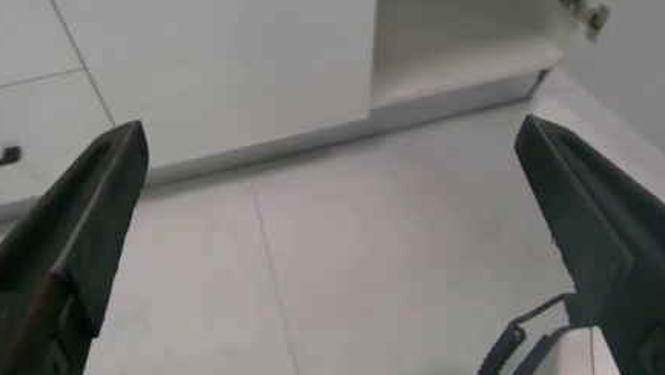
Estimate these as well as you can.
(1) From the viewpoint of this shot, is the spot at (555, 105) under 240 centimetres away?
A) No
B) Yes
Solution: B
